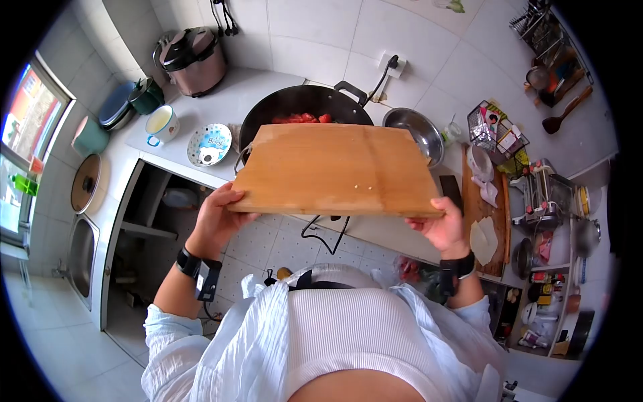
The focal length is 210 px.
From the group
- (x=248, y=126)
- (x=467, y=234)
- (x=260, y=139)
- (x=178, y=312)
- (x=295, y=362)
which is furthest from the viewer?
(x=467, y=234)

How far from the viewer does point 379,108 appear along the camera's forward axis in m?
0.79

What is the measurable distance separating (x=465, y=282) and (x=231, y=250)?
129.4cm

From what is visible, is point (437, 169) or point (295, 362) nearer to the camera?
point (295, 362)

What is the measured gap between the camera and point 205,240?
28.2cm

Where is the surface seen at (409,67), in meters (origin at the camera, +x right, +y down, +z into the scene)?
(0.350, -0.493, 0.541)

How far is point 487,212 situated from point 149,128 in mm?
1505

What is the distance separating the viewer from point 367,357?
171mm

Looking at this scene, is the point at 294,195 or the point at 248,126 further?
the point at 248,126

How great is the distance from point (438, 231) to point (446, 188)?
513mm

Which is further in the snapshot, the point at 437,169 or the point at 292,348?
the point at 437,169

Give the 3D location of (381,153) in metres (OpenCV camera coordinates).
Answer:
(0.137, -0.102, 0.369)

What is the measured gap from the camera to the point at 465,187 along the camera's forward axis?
0.70 metres

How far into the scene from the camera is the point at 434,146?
0.67m

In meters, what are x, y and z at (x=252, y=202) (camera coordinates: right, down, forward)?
(-0.088, -0.007, 0.307)

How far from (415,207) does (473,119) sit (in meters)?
0.65

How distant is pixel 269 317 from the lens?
0.735ft

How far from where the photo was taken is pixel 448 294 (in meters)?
0.27

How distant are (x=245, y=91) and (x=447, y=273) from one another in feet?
3.25

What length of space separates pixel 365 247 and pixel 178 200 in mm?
1289

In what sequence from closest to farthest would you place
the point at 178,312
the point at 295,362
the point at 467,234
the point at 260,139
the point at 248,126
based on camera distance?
the point at 295,362 → the point at 178,312 → the point at 260,139 → the point at 248,126 → the point at 467,234

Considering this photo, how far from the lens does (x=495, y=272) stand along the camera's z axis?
58.5 cm

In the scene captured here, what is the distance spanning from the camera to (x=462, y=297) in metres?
0.27
